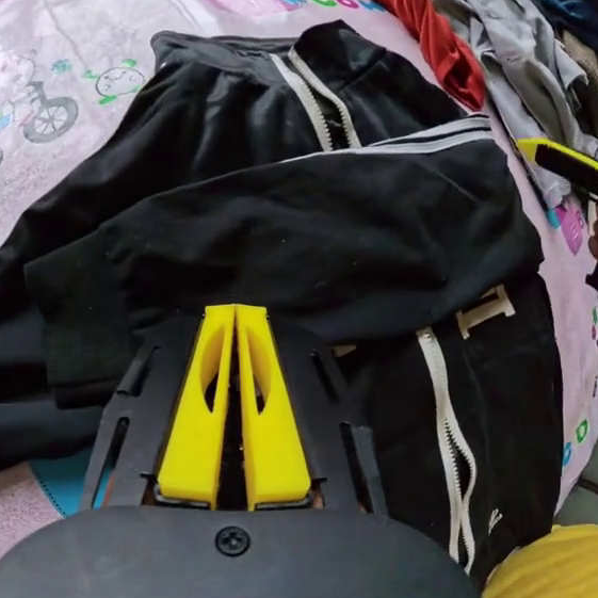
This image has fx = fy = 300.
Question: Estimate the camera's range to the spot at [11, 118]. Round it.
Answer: 17 cm.

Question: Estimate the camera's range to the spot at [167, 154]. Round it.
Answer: 18 cm.

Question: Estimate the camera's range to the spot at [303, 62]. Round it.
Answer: 26 cm.

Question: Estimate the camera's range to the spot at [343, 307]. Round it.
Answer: 22 cm.

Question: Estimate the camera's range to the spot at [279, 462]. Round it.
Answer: 7 cm.

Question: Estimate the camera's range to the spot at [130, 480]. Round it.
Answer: 5 cm.

